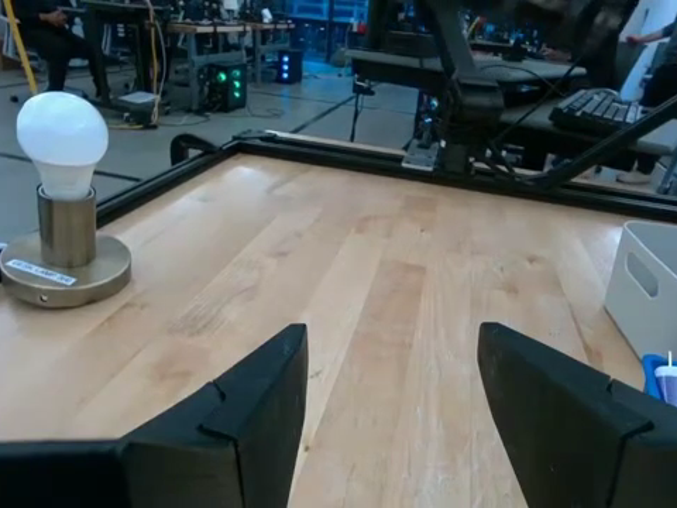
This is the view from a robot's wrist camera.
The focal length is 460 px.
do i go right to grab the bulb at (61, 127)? nope
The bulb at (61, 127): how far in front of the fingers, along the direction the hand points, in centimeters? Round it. About 24 centimeters along the axis.
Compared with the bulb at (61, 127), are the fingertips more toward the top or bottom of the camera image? The fingertips are closer to the bottom edge than the bulb at (61, 127).
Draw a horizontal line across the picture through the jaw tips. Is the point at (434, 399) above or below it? In the picture, the point at (434, 399) is below the jaw tips.
